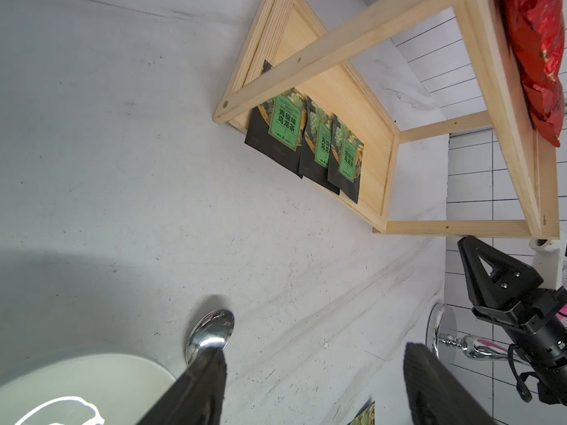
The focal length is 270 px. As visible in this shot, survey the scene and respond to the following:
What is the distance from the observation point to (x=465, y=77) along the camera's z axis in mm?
574

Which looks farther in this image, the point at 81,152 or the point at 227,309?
the point at 227,309

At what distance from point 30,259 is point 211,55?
20.1 cm

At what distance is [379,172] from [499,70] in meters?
0.290

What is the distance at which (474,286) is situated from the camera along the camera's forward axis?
29.4 cm

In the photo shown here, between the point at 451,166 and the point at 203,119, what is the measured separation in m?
0.766

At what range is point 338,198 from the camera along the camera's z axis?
1.157 ft

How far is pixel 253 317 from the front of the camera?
0.284 meters

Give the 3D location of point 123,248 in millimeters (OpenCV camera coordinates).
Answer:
(-115, 24, 209)

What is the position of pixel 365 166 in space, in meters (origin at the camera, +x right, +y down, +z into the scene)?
(0.129, -0.067, 0.405)

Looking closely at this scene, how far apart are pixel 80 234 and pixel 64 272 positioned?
0.077 feet

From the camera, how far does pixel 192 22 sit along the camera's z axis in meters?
0.245

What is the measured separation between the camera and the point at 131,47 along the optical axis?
214mm

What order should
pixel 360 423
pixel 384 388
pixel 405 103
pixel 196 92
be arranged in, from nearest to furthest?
1. pixel 196 92
2. pixel 360 423
3. pixel 384 388
4. pixel 405 103

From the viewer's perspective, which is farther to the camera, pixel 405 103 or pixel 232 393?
pixel 405 103

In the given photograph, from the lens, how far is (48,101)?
18.3 cm

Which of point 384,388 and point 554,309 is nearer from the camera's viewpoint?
point 554,309

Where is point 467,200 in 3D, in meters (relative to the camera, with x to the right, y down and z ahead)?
(0.517, -0.032, 0.709)

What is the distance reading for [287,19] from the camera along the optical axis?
0.298 metres

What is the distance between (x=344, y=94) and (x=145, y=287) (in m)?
0.327

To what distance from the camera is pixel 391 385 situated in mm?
479

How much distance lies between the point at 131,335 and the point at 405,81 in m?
0.613

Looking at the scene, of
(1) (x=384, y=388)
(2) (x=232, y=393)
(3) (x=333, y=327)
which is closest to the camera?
(2) (x=232, y=393)
